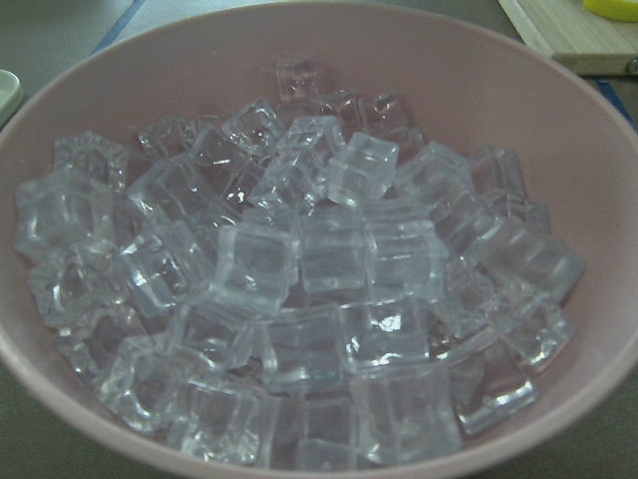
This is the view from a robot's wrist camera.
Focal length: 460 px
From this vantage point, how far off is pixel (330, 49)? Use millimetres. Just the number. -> 219
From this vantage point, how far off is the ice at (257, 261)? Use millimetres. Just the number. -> 159
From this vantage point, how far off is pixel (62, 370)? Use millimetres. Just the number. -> 119
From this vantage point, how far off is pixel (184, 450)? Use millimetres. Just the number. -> 114
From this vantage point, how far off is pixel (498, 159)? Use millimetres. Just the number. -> 194
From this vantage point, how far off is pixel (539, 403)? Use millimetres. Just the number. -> 121
